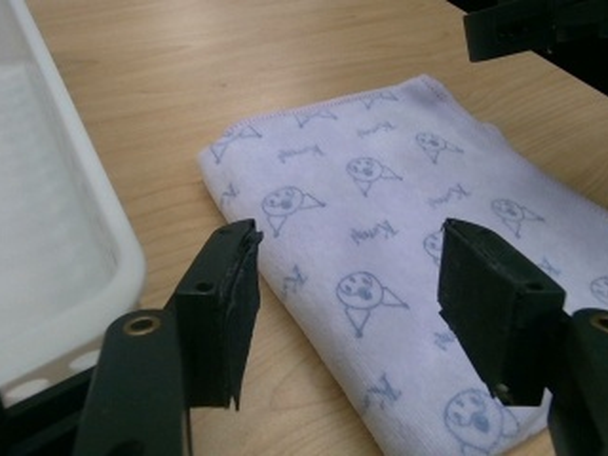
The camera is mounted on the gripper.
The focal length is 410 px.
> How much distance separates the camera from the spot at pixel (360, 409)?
I'd say 15.4 cm.
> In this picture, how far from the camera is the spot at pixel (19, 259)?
Roughly 18.9 cm from the viewpoint.
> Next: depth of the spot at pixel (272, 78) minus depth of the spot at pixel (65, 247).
12.0 cm, approximately.
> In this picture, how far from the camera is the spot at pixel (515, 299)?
The camera is 7.0 cm from the spot at pixel (515, 299).
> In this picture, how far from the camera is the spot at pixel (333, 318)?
The spot at pixel (333, 318) sits about 16.3 cm away.
